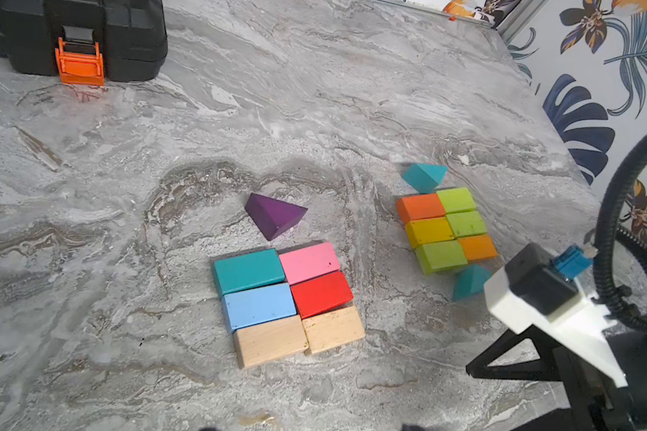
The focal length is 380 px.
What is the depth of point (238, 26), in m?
0.49
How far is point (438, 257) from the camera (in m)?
0.44
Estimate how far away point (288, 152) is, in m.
0.43
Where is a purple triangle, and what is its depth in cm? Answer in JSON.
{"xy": [274, 216], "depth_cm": 37.4}
